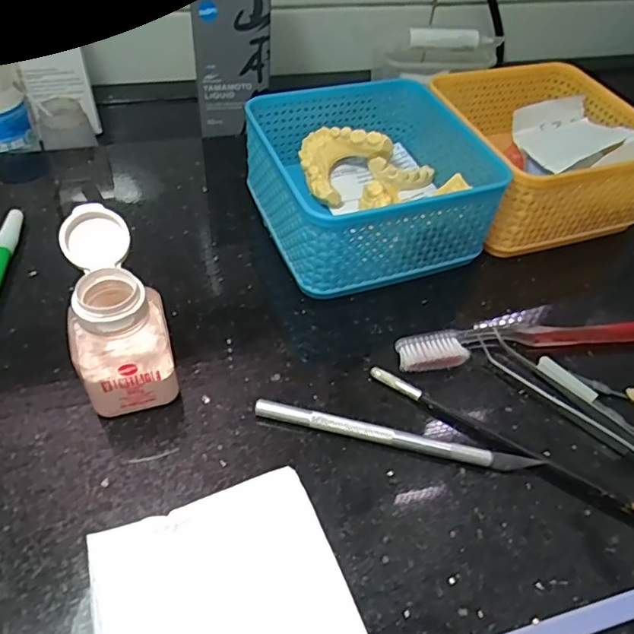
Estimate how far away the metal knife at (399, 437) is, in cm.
26.2
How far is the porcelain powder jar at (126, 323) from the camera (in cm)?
25.5
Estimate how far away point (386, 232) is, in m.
0.318
